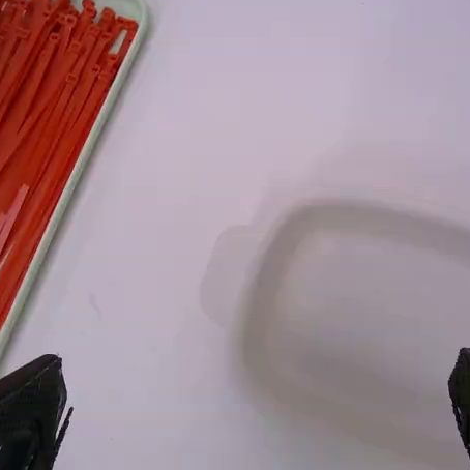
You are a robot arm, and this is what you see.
Q: Which way is the shallow white rounded-rectangle plastic dish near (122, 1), left or right of the gripper jaws?
Options: left | right
A: left
Q: Distance of the shallow white rounded-rectangle plastic dish from the lens?
Options: 21.9 centimeters | 13.7 centimeters | 35.0 centimeters | 8.6 centimeters
A: 35.0 centimeters
